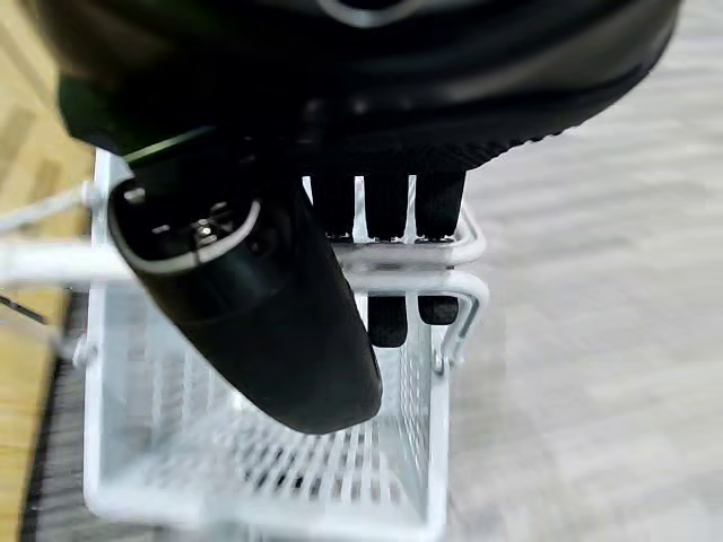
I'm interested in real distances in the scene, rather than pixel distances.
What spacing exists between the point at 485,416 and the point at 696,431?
0.35m

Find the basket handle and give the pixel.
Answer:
(391,277)

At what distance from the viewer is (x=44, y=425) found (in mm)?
580

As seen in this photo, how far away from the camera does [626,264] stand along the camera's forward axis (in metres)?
0.74

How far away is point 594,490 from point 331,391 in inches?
26.03

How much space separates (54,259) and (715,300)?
99.9 centimetres

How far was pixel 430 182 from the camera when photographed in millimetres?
101

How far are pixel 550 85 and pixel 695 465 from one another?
784 millimetres

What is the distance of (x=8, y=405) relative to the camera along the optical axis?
1.643 ft

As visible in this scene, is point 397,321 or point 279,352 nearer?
point 279,352

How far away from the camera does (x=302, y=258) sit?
2.45 inches

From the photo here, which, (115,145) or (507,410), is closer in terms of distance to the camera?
(115,145)

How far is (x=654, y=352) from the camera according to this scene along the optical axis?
63.6cm

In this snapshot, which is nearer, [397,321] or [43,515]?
[397,321]

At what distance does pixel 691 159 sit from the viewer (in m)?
0.88

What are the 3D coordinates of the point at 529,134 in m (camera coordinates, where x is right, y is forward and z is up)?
(0.030, 0.061, 0.027)

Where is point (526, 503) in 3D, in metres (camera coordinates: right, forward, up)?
(0.259, 0.532, -0.345)

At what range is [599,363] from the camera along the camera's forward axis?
633 mm
